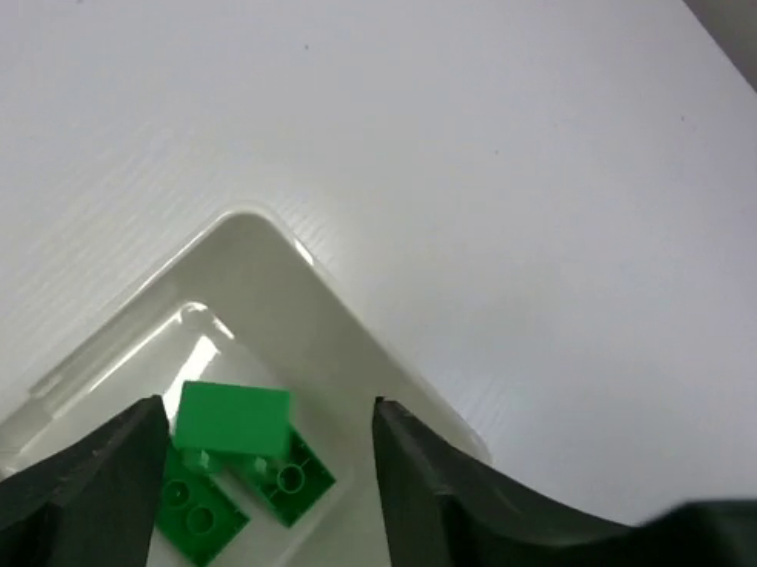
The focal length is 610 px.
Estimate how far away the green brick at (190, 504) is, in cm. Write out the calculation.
Actual span ~ 3.0 cm
Endpoints: (163, 532), (213, 482)
Span in the image = sqrt((213 - 163)**2 + (532 - 482)**2) = 71 px
Depth = focal length * actual span / span in the image = 610 * 3.0 / 71 = 25.8 cm
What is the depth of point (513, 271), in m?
0.356
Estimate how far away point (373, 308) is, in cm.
32.2
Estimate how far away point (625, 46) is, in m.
0.418
